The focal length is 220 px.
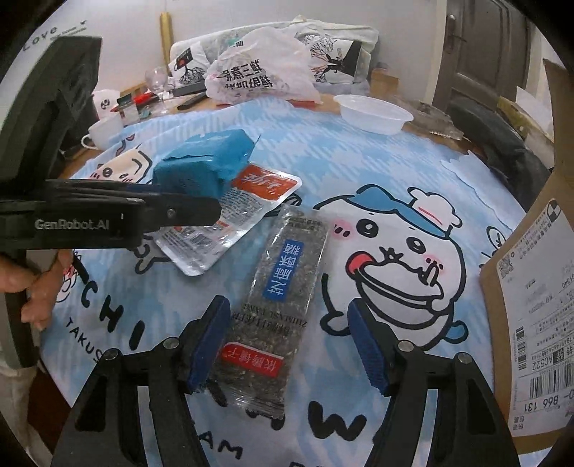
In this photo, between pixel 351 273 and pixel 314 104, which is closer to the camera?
pixel 351 273

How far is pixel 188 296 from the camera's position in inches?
5.14

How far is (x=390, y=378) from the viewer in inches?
2.40

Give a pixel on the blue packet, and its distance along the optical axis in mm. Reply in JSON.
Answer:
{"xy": [205, 162], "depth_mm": 149}

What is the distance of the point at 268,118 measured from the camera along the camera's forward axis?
32.9cm

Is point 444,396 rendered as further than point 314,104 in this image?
No

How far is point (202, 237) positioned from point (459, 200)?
275mm

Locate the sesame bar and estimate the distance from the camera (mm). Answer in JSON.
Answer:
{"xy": [283, 287], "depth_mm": 126}

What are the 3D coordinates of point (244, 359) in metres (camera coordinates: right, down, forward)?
(-0.022, 0.060, 0.105)

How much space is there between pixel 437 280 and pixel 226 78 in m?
0.462

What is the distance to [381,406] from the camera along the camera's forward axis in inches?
3.42

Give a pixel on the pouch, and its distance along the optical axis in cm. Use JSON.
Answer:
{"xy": [233, 219], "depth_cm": 16.6}

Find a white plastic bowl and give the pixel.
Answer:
(373, 111)

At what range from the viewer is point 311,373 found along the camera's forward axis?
102mm

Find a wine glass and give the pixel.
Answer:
(158, 79)

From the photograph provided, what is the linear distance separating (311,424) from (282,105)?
444 mm

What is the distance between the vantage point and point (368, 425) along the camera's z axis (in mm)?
81

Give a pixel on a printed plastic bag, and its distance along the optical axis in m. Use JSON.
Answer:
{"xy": [258, 72], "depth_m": 0.301}

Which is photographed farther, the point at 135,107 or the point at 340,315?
the point at 135,107

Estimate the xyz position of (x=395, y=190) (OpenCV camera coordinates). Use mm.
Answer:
(112, -55, 201)

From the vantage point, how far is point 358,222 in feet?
0.564

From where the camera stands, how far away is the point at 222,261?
0.147m

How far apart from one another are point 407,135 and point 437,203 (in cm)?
19.5
